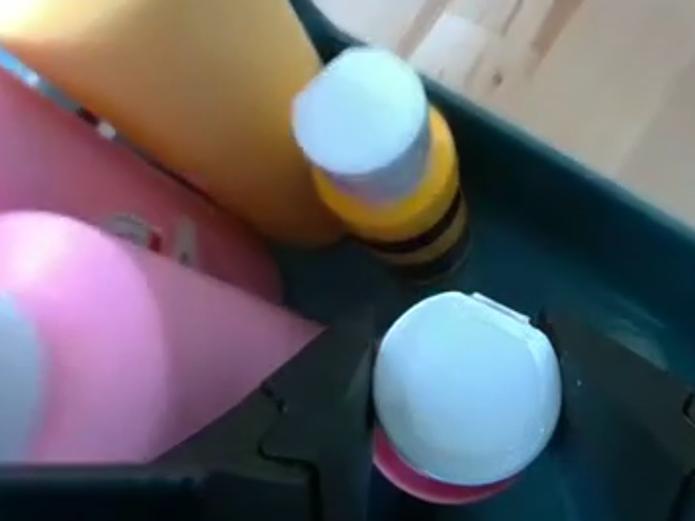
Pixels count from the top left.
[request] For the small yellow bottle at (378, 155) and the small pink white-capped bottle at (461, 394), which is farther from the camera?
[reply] It would be the small yellow bottle.
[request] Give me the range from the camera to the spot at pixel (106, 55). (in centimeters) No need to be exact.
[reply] 10 centimeters, roughly.
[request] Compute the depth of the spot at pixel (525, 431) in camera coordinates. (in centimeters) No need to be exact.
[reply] That's 8 centimeters.
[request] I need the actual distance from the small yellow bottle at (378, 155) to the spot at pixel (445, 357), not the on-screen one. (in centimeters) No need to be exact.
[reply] Just about 5 centimeters.
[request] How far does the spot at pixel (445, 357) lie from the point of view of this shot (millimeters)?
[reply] It's 87 millimeters away.
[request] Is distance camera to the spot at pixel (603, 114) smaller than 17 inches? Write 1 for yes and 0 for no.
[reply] 1
